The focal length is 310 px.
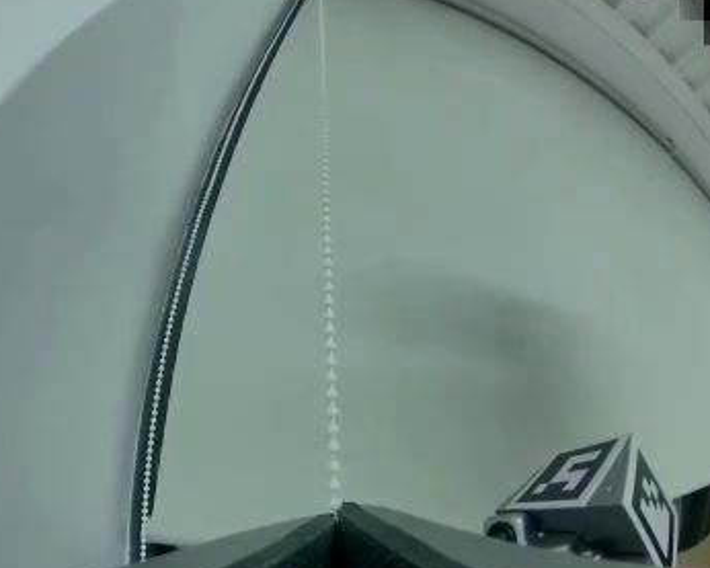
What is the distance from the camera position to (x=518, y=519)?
0.425 feet

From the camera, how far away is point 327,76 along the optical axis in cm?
45.3

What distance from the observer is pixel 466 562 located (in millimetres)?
51

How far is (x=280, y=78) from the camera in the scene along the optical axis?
42.6 centimetres

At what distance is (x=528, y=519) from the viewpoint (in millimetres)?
128

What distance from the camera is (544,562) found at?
0.149ft

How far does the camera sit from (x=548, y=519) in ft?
0.394

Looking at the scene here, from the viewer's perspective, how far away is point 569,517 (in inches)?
4.39
